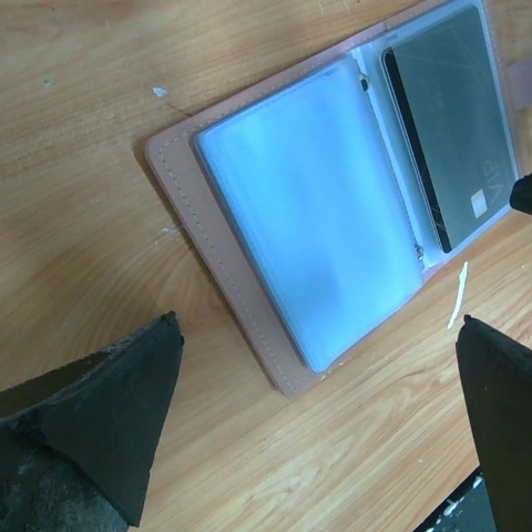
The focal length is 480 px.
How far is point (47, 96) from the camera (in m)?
0.12
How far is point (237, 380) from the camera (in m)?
0.17
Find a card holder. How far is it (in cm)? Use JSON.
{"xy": [336, 177], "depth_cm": 16.7}
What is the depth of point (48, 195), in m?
0.13
